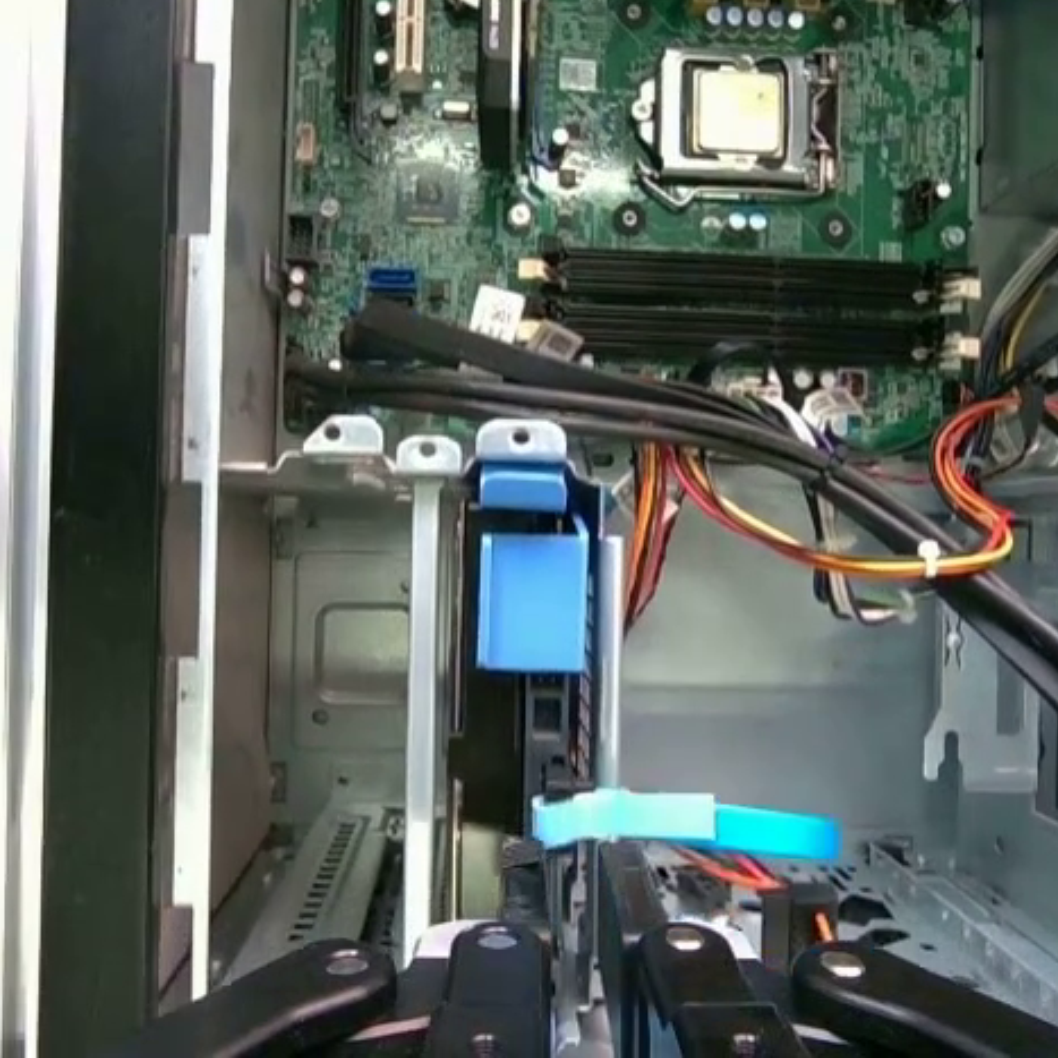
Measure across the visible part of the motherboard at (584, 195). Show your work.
True span ≈ 24.7 cm
Edge pixels: (285, 184), (969, 210)
Span in pixels = √((969 − 285)² + (210 − 184)²) = 684 px
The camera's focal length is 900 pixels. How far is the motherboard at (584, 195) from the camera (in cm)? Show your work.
Distance from the camera = focal length × true span ÷ span in pixels = 900 × 24.7 ÷ 684 = 32.5 cm
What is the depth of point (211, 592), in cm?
16.3
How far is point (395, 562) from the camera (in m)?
0.324
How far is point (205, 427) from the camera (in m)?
0.161
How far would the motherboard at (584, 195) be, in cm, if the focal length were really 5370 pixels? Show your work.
Distance from the camera = focal length × true span ÷ span in pixels = 5370 × 24.7 ÷ 684 = 193.9 cm
